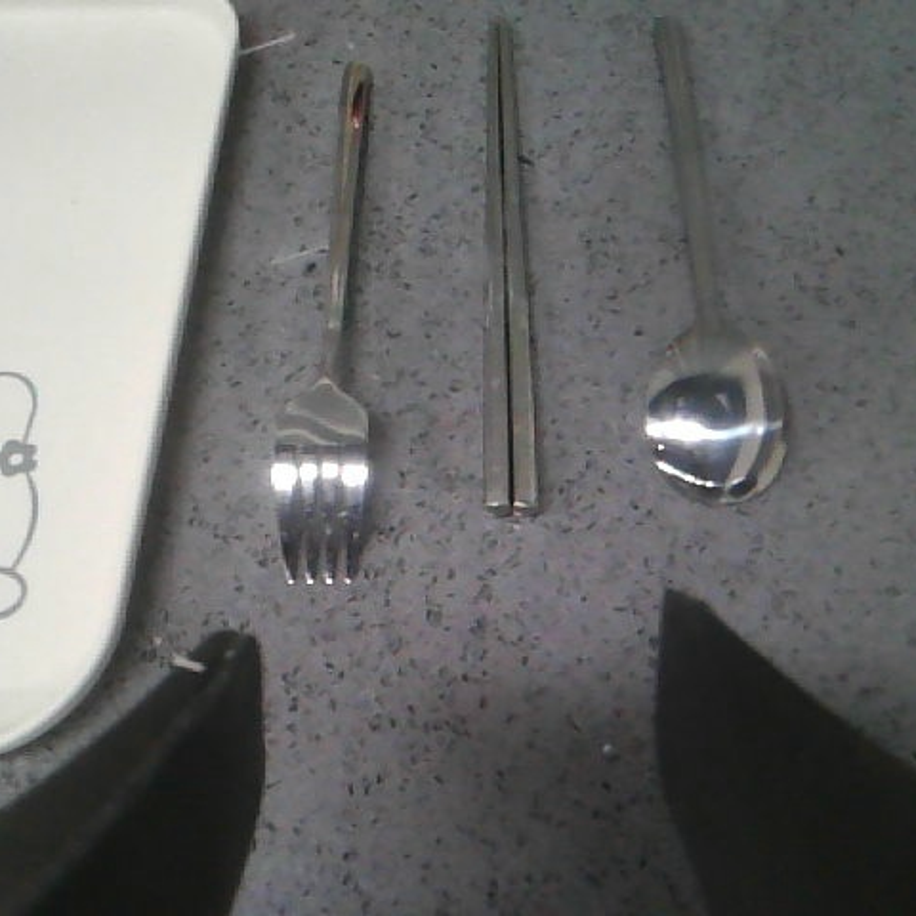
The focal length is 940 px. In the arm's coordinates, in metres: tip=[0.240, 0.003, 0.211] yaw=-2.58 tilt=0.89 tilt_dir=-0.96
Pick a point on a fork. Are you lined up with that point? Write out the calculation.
Fork: pixel (329, 449)
Where the gripper would land if lowered straight down: (501, 823)
Error right in the image ≈ -0.041 m
Error up in the image ≈ 0.091 m
Image right, in the arm's axes = (cos(yaw), sin(yaw)) = (cos(-2.58), sin(-2.58)) = (-0.846, -0.533)
Image up, in the arm's axes = (-sin(yaw), cos(yaw)) = (0.533, -0.846)
Move = error right * image right + error up * image up = -0.041 * (-0.846, -0.533) + 0.091 * (0.533, -0.846) = (0.083, -0.055) m
New position = tip + move = (0.240, 0.003) + (0.083, -0.055) = (0.323, -0.052) m
Length of the move = sqrt(0.083^2 + (-0.055)^2) = 0.100 m
Lined up (within 0.02 m)? 0.100 >= 0.02, so no
